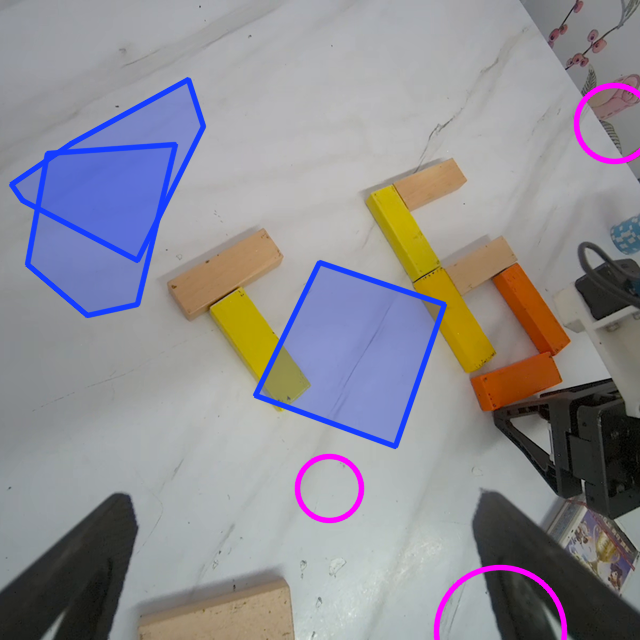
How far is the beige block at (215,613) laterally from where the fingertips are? Left by 5.4 centimeters.
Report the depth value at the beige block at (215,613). 21.3 centimeters.
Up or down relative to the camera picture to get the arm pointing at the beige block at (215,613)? Down.
